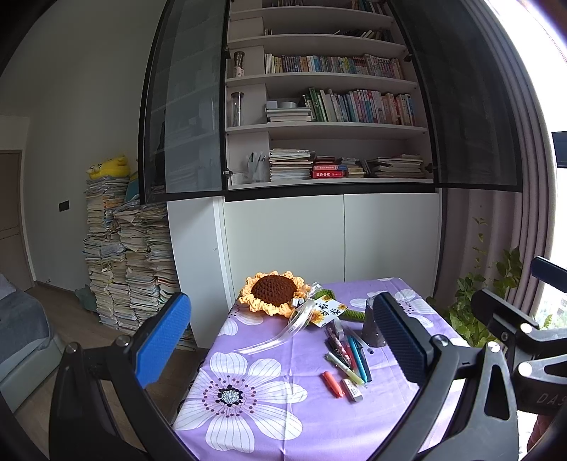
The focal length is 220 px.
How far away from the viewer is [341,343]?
42.4 centimetres

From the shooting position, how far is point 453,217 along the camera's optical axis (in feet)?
2.800

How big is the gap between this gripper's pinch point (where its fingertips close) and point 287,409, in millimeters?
287

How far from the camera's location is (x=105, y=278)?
1060 millimetres

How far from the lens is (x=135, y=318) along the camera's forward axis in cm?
109.5

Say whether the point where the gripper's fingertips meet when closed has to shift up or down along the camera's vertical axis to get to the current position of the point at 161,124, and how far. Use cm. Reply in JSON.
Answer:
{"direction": "up", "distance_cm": 31.6}

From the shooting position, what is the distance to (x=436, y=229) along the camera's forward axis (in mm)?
911

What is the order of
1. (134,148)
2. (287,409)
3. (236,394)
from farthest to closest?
(134,148) > (236,394) > (287,409)

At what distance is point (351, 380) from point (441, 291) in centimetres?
99.3

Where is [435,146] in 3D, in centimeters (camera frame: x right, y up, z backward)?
(75.7, 42.6, -83.5)

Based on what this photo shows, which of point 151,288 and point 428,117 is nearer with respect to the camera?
point 428,117

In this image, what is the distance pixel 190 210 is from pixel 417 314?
2.968 feet

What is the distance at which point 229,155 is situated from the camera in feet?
3.151

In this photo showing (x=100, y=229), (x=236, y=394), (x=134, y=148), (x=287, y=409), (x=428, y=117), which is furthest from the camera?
(x=134, y=148)

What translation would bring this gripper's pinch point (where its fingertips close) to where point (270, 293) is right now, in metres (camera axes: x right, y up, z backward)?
(-0.039, -0.135, -0.449)

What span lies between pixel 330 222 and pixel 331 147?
0.518m

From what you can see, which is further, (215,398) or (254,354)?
(254,354)

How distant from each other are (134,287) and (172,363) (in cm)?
50.2

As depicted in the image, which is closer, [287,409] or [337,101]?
[287,409]

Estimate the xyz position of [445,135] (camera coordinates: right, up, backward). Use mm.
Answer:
(767, 458, -750)

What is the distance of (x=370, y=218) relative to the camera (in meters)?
0.910

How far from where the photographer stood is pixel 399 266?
3.123ft

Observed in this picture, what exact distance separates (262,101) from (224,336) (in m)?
0.985

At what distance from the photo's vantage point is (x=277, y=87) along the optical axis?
95.4cm

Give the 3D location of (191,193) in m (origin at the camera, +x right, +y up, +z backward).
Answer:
(-0.288, 0.117, -0.622)

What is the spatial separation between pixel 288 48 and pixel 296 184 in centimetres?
81.8

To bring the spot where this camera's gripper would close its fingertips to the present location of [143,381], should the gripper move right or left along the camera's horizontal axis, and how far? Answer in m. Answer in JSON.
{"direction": "left", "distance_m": 0.053}
